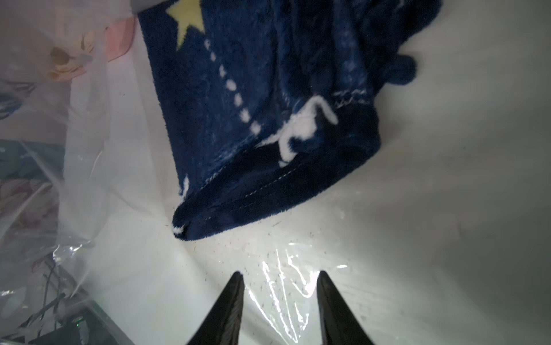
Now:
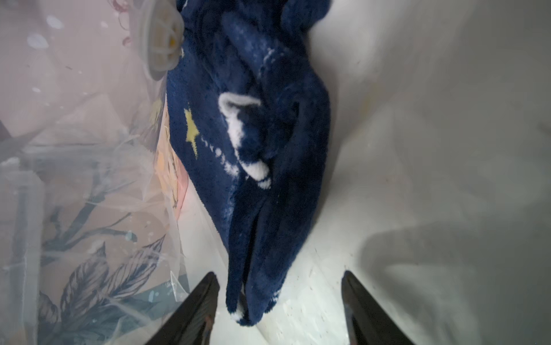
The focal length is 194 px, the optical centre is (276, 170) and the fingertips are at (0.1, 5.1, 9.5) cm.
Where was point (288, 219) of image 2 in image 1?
[281, 195]
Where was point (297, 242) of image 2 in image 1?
[276, 212]
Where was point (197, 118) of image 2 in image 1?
[211, 16]
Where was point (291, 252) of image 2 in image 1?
[267, 215]
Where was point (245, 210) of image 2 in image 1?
[250, 168]
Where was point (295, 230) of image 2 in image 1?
[281, 204]
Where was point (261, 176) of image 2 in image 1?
[288, 160]
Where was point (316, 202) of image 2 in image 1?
[309, 198]
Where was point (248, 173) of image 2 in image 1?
[282, 153]
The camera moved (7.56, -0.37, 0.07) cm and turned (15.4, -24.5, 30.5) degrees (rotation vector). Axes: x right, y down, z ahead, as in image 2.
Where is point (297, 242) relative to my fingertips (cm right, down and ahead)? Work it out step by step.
In image 1: (276, 212)
Lens distortion: small
Corrected for the turn = (276, 212) rotated by (-15.4, 24.5, -30.5) degrees = (410, 247)
Parallax in x = 410 - 297 = 113 px
Pixels from centre = 410 - 276 = 134 px
Depth = (focal length * move right - pixels from centre * move ahead) / parallax = (194 * 7.56 - 134 * 0.07) / 113 = (1466.64 - 9.38) / 113 = 1457.26 / 113 = 12.9 cm
Right of the camera ~ 1.4 cm
Down from the camera ~ 4.5 cm
From the fingertips = (right, down, depth) - fingertips = (1.4, 4.5, 12.9) - (0.1, 5.1, 9.5) = (1.3, -0.6, 3.4) cm
Between the fingers? no
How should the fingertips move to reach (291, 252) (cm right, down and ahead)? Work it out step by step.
In image 1: (267, 215)
Lens distortion: small
Corrected for the turn = (267, 215) rotated by (-15.4, 24.5, -30.5) degrees = (401, 255)
Parallax in x = 401 - 291 = 110 px
Pixels from centre = 401 - 276 = 125 px
Depth = (focal length * move right - pixels from centre * move ahead) / parallax = (194 * 7.56 - 125 * 0.07) / 110 = (1466.64 - 8.75) / 110 = 1457.89 / 110 = 13.3 cm
Right of the camera ~ 1.1 cm
Down from the camera ~ 5.2 cm
From the fingertips = (right, down, depth) - fingertips = (1.1, 5.2, 13.3) - (0.1, 5.1, 9.5) = (1.0, 0.1, 3.8) cm
Between the fingers? no
